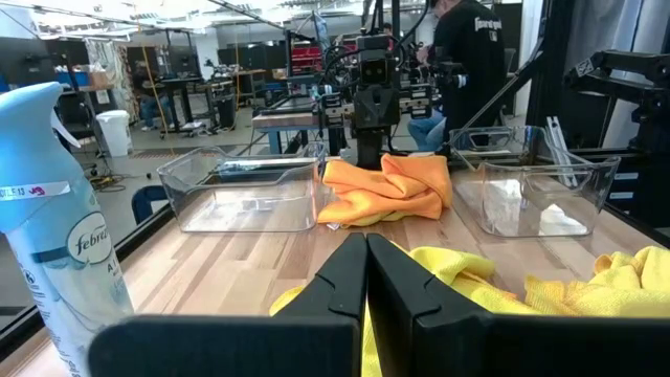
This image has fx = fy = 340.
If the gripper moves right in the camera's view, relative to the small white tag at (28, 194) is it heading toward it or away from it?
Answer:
away from it
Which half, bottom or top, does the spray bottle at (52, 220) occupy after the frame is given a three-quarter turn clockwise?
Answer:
bottom
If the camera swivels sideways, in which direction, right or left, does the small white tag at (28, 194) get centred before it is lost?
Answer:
left
